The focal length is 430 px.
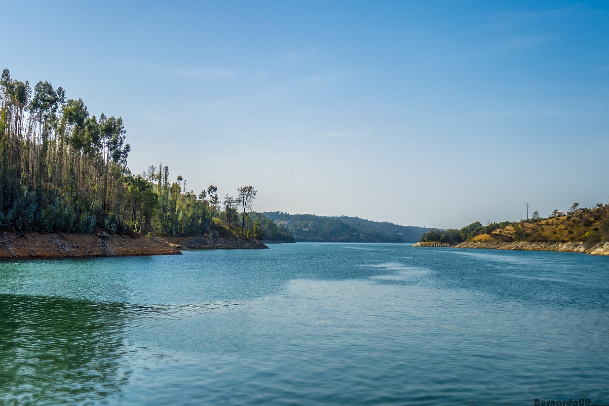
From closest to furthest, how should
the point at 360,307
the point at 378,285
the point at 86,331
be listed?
the point at 86,331
the point at 360,307
the point at 378,285

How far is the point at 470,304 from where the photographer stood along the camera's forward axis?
31.5 metres

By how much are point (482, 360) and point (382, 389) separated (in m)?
5.85

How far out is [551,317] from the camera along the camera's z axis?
26.8 metres

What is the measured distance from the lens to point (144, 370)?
14.4m

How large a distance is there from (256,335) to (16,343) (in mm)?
9974

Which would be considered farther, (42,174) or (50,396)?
(42,174)

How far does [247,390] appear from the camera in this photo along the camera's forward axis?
495 inches

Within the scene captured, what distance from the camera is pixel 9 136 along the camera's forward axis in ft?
243

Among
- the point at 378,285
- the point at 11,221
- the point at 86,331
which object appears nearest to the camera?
the point at 86,331

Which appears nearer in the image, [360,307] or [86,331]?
[86,331]

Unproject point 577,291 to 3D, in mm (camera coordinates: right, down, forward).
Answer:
(26227, 8530, 41052)

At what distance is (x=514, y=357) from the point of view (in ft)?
55.9

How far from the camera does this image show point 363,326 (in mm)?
22767

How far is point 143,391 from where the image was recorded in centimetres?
1236

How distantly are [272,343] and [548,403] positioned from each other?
10.8m

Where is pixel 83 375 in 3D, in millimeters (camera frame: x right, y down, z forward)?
(-7104, 5523, 13630)

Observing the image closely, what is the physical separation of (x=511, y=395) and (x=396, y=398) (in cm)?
355

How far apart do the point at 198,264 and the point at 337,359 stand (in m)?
53.8

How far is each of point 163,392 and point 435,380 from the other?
28.1 ft

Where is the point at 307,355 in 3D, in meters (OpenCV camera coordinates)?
(0.13, 6.03, 16.85)

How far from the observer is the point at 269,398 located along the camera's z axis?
11.9 m

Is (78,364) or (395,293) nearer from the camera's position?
(78,364)
